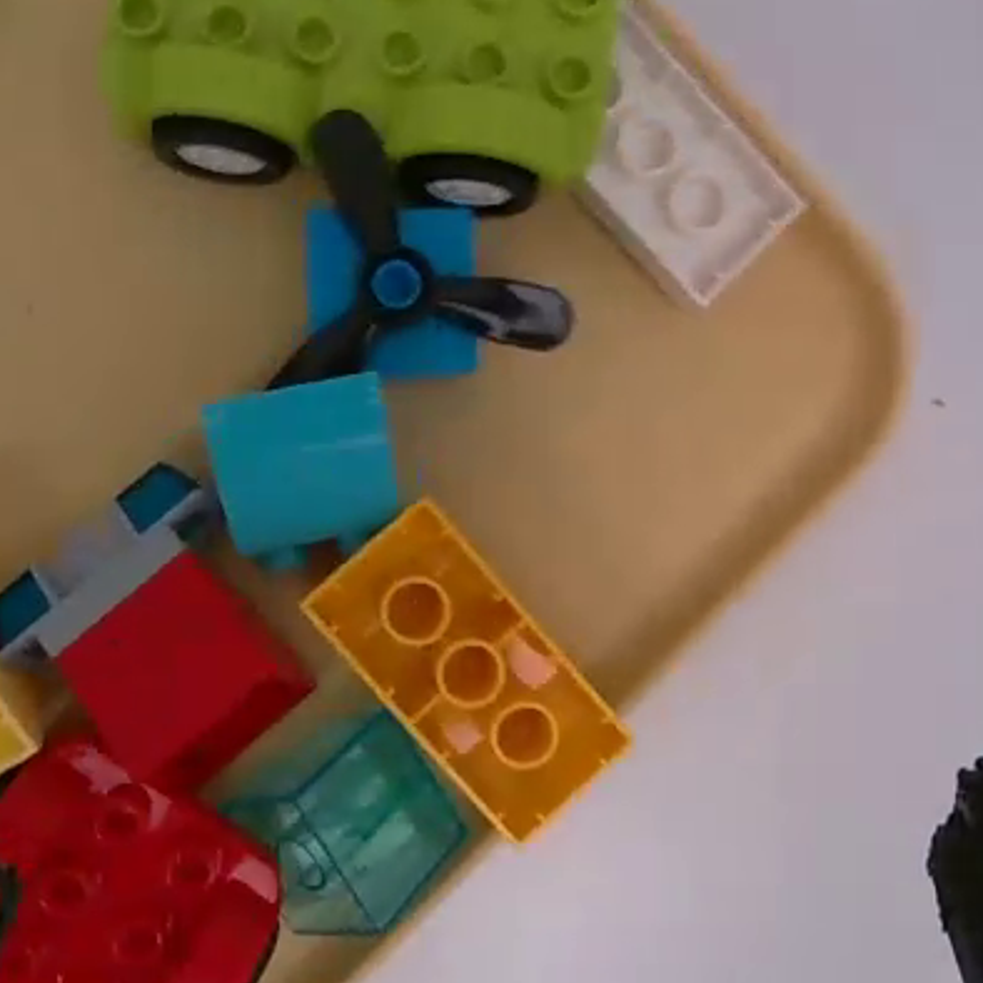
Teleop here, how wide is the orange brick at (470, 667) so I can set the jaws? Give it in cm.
Approximately 3.2 cm.
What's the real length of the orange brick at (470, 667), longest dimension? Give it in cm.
My estimate is 6.4 cm.
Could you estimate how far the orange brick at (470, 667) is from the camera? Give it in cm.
The camera is 18.9 cm from the orange brick at (470, 667).
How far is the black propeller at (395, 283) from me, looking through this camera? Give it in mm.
Close to 179 mm.
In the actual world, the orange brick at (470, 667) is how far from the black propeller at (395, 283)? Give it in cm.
I get 7.4 cm.
